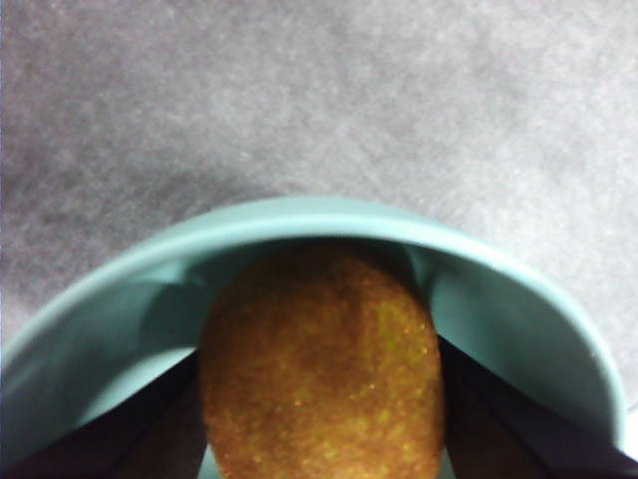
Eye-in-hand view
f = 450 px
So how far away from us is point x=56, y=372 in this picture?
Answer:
The depth is 8.9 cm.
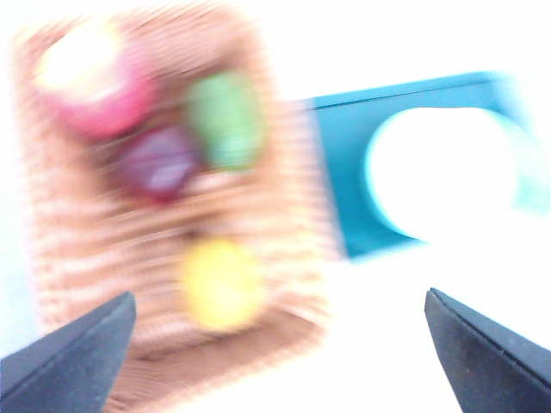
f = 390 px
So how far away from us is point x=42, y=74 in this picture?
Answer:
The depth is 28.1 cm.
